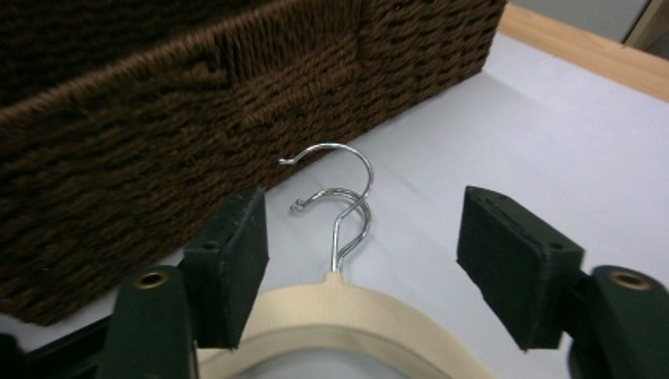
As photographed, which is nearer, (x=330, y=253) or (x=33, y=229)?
(x=33, y=229)

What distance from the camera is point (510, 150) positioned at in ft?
0.83

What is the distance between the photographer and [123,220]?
0.18 meters

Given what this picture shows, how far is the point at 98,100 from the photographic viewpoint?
0.14 m

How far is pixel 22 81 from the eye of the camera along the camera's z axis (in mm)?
314

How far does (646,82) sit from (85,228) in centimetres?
43.9

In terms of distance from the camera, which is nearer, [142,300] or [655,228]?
[142,300]

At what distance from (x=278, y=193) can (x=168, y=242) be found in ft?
0.26

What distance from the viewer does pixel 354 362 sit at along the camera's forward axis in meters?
0.18

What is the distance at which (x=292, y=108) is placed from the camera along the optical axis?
0.20 metres

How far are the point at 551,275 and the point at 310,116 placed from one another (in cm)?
17.0

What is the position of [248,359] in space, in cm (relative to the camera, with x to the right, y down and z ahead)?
(-4.3, 8.6, 17.2)

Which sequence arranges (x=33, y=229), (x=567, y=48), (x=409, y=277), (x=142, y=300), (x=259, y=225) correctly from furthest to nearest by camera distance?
(x=567, y=48), (x=409, y=277), (x=33, y=229), (x=259, y=225), (x=142, y=300)

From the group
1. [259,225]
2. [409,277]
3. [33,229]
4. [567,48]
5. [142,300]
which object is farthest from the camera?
[567,48]

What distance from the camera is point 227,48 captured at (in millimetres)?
153

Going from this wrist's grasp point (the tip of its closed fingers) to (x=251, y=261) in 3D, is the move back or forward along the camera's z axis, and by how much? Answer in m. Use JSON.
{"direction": "back", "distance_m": 0.025}

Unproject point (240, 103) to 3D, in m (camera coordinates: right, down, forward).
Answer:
(-0.048, -0.044, 0.176)

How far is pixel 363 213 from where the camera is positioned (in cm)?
23.2

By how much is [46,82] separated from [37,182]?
25.6cm

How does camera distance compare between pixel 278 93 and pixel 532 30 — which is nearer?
pixel 278 93

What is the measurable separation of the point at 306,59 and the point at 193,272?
0.14 metres

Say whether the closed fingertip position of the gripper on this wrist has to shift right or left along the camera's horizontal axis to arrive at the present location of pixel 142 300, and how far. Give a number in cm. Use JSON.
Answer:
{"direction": "left", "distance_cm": 4.3}

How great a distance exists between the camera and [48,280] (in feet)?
0.57

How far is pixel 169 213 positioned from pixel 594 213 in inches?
10.15

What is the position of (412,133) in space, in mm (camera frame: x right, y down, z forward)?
(62, -44, 271)

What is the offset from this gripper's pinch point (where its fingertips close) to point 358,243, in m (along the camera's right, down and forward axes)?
(0.007, 0.028, 0.104)

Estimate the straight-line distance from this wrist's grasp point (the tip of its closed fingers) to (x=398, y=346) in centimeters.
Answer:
5.8
